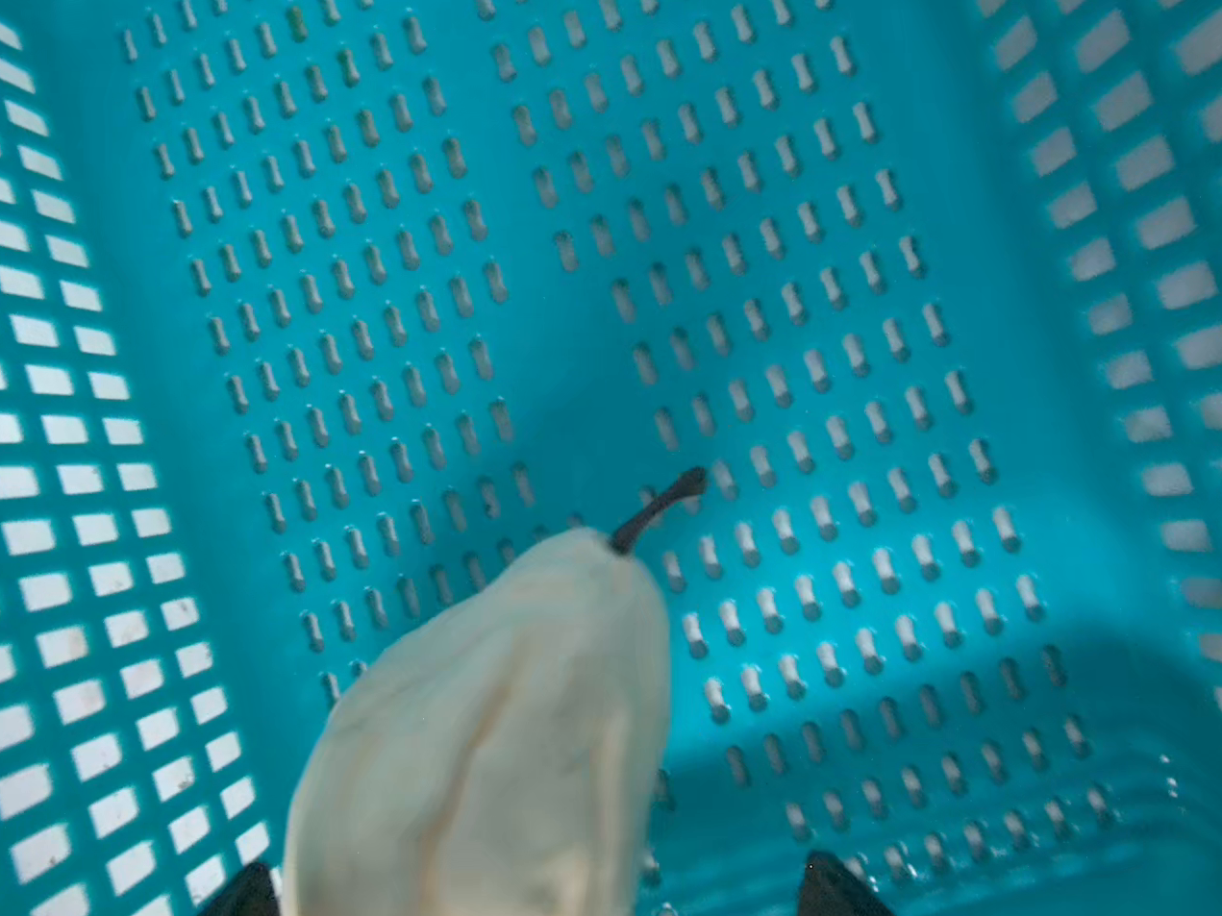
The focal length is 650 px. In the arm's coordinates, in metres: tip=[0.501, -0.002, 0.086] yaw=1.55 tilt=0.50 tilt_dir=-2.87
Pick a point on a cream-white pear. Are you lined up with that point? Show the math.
Cream-white pear: pixel (480, 795)
Spot straight below the gripper: (520, 885)
Error right in the image ≈ -0.006 m
Error up in the image ≈ 0.011 m
Image right, in the arm's axes = (cos(yaw), sin(yaw)) = (cos(1.55), sin(1.55)) = (0.021, 1.000)
Image up, in the arm's axes = (-sin(yaw), cos(yaw)) = (-1.000, 0.021)
Move = error right × image right + error up × image up = -0.006 × (0.021, 1.000) + 0.011 × (-1.000, 0.021) = (-0.011, -0.006) m
Target = tip + move = (0.501, -0.002) + (-0.011, -0.006) = (0.490, -0.008) m
Distance to move = √((-0.011)² + (-0.006)²) = 0.013 m
Lined up (within 0.02 m)? 0.013 < 0.02, so yes
